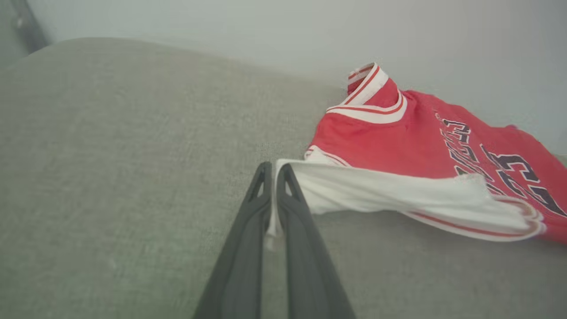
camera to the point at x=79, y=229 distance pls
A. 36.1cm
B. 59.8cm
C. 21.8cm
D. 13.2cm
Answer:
D. 13.2cm
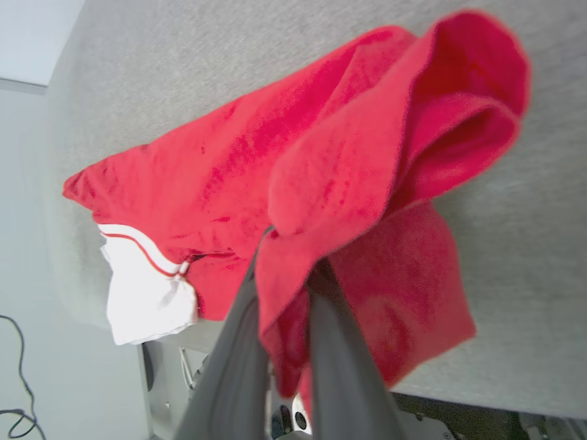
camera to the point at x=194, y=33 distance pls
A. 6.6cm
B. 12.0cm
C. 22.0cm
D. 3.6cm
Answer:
C. 22.0cm
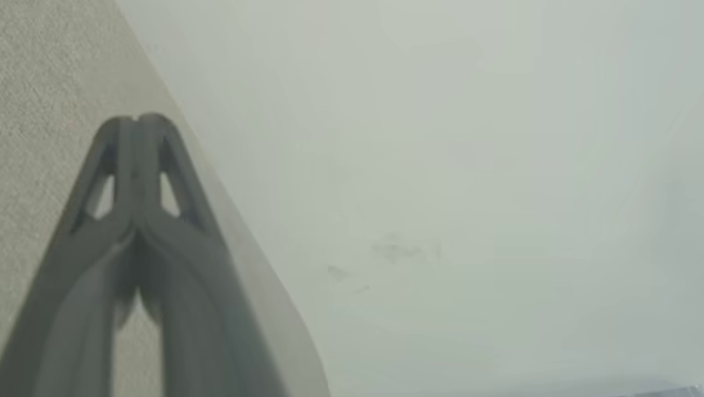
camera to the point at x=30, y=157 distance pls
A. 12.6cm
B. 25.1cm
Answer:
B. 25.1cm
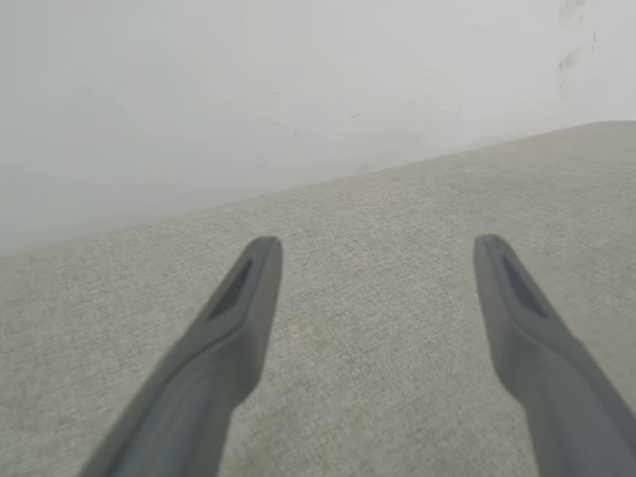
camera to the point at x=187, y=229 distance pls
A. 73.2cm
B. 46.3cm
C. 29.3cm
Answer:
C. 29.3cm
